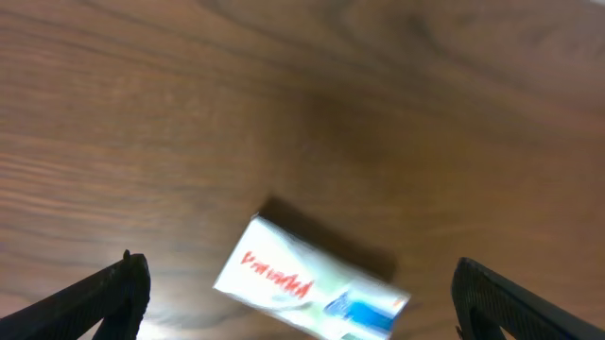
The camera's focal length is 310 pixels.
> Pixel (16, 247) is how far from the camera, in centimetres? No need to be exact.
20
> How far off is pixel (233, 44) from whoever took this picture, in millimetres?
234
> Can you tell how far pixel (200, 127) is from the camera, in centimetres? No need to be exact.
23
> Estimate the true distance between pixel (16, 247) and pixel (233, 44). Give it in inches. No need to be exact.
8
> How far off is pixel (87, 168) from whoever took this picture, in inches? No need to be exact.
8
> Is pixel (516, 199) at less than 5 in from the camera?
no
